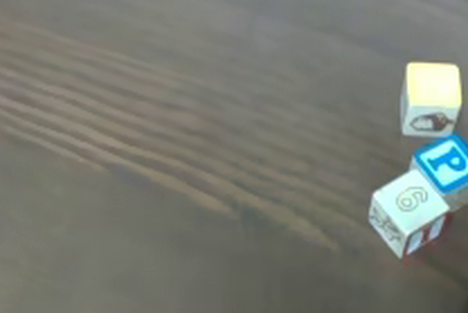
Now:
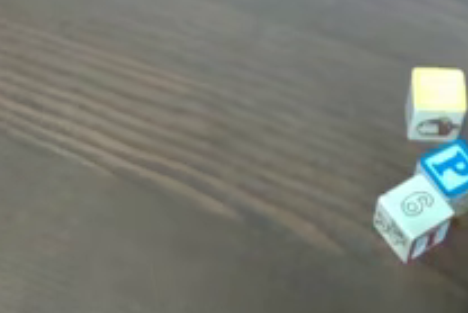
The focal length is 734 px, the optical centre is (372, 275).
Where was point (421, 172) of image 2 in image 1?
[416, 167]
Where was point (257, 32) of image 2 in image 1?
[251, 27]
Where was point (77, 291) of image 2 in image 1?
[70, 288]
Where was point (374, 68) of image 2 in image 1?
[368, 63]
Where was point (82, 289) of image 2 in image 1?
[75, 285]
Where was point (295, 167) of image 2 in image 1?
[290, 163]
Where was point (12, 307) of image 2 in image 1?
[5, 304]
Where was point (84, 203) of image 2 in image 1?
[77, 199]
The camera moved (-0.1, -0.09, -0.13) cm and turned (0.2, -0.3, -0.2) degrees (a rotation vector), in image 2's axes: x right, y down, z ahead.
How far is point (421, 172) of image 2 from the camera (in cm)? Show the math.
Match in image 1: (416, 167)
Lens distortion: small
Without the rotation = (416, 167) rotated by (-0.2, 0.3, 0.2) degrees = (420, 170)
Disparity in y = 170 − 172 = -2 px, too small to triangulate
Depth ≈ 39.5 cm
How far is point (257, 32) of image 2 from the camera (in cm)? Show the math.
Match in image 1: (251, 27)
Lens distortion: small
Without the rotation = (251, 27) rotated by (-0.2, 0.3, 0.2) degrees = (256, 30)
Disparity in y = 30 − 32 = -2 px, too small to triangulate
Depth ≈ 46.4 cm
